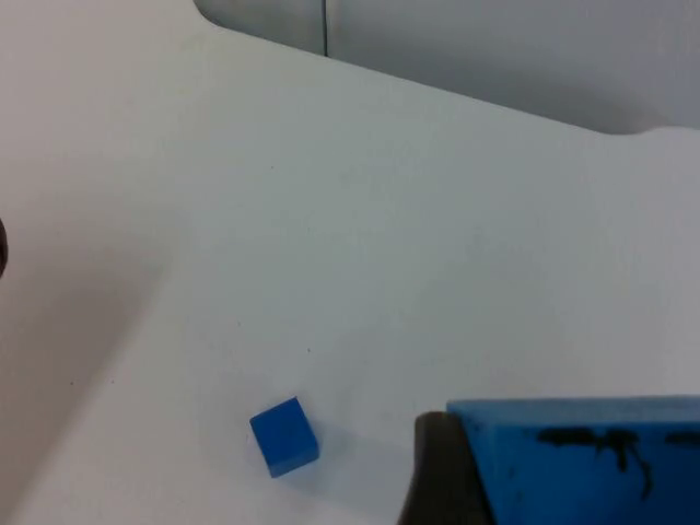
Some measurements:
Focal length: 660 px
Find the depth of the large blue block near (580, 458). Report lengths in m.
0.083 meters

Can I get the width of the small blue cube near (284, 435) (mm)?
30 millimeters

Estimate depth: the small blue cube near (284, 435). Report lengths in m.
0.362 meters

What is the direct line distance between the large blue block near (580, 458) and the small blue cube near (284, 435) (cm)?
29.2 centimeters

